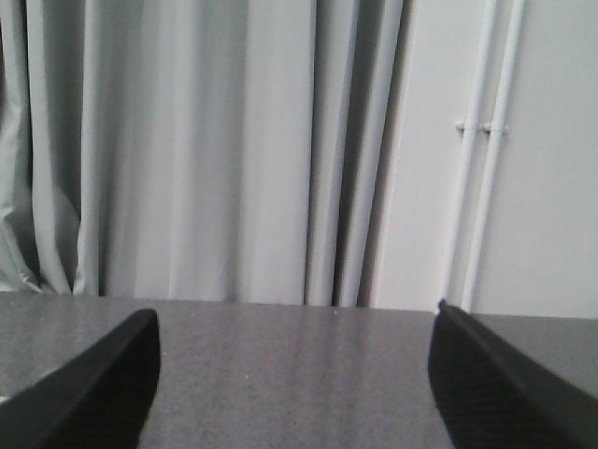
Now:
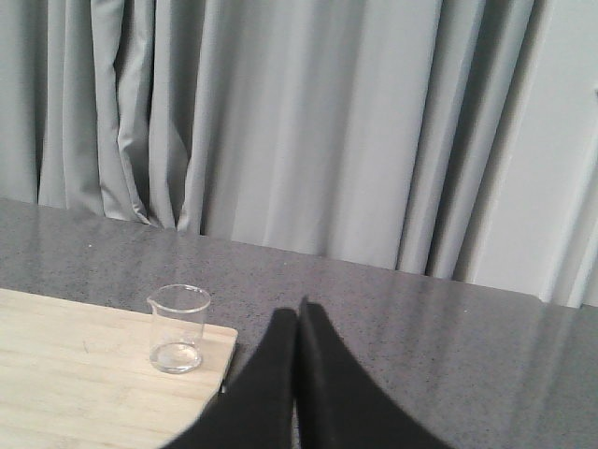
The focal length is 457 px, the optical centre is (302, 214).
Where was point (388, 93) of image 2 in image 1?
[275, 139]
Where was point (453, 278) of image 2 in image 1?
[358, 304]
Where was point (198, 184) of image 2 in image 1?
[92, 245]
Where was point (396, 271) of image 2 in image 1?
[304, 306]
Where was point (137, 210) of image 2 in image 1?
[26, 280]
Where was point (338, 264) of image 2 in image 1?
[247, 307]
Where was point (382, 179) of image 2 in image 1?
[280, 219]
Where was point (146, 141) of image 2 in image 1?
[29, 207]
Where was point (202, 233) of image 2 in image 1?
[101, 294]
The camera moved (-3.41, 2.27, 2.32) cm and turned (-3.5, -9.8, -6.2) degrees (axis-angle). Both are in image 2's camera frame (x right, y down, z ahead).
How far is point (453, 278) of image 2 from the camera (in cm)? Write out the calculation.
In image 1: (358, 304)
Lens distortion: small
Without the rotation = (358, 304) rotated by (3.5, 9.8, 6.2) degrees = (430, 288)
Parallax in x = 430 - 453 = -23 px
Pixels from centre = 430 - 302 = 128 px
Depth = (focal length * move right - pixels from centre * move ahead) / parallax = (457 * (-3.41) - 128 * 2.32) / (-23) = (-1558.37 - 296.96) / (-23) = -1855.33 / (-23) = 80.7 cm
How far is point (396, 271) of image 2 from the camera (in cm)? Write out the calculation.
In image 1: (304, 306)
Lens distortion: small
Without the rotation = (304, 306) rotated by (3.5, 9.8, 6.2) degrees = (374, 282)
Parallax in x = 374 - 396 = -22 px
Pixels from centre = 374 - 302 = 72 px
Depth = (focal length * move right - pixels from centre * move ahead) / parallax = (457 * (-3.41) - 72 * 2.32) / (-22) = (-1558.37 - 167.04) / (-22) = -1725.41 / (-22) = 78.4 cm
